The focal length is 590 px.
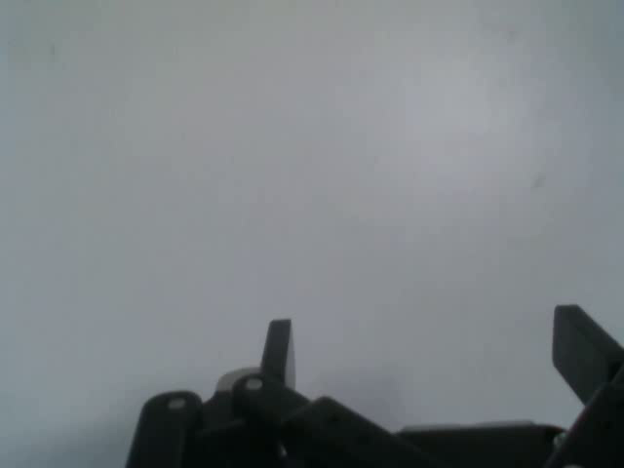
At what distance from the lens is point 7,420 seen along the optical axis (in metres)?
0.28

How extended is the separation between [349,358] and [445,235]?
0.263 feet

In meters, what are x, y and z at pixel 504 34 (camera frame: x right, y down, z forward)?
(0.101, -0.105, 0.314)

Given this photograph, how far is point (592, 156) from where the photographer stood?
315 mm

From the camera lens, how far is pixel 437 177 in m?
0.31

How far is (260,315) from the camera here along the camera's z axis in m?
0.30

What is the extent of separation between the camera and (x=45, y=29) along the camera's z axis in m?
0.29

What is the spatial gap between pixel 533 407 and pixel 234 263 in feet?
0.56

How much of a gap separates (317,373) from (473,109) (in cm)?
15.9

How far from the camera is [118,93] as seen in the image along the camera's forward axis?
0.30 metres

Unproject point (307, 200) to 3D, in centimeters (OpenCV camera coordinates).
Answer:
(-0.3, -1.7, 30.1)

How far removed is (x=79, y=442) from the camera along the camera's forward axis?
0.29 m

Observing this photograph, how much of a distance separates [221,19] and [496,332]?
0.21m

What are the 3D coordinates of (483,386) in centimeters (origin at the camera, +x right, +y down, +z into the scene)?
(8.7, 7.9, 30.4)

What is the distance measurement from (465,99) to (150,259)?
0.596 ft

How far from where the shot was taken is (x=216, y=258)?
296mm

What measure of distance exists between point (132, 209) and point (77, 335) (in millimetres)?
67

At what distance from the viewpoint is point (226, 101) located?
0.986ft
